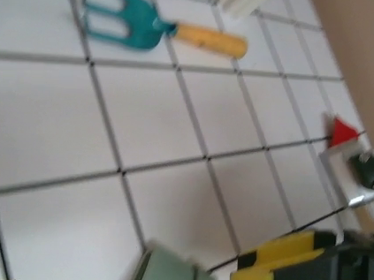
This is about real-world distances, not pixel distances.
Find the distance between pixel (x=33, y=154) and pixel (x=124, y=173). Roughly is fine. Answer: 7 centimetres
checking depth order, pixel (x=119, y=50) or pixel (x=124, y=173) nearer the camera? Answer: Pixel (x=124, y=173)
I'd like the distance from the camera to pixel (x=40, y=169). Roughly is fine. Answer: 24 centimetres
What is the distance between pixel (x=90, y=195) and pixel (x=13, y=88), measured point to point? Roughly is fine. Answer: 10 centimetres
What is the distance between the camera and pixel (x=33, y=154)? Roughly is fine. Answer: 24 centimetres
Estimate how far from the lens pixel (x=223, y=177) is. Roughly is fine. Answer: 35 centimetres
Estimate how far from the lens pixel (x=13, y=88) is. Roughly is fine. Answer: 25 centimetres
Judging from the image, how far is pixel (x=40, y=169) from pixel (x=223, y=177)? Roughly is fine. Answer: 18 centimetres
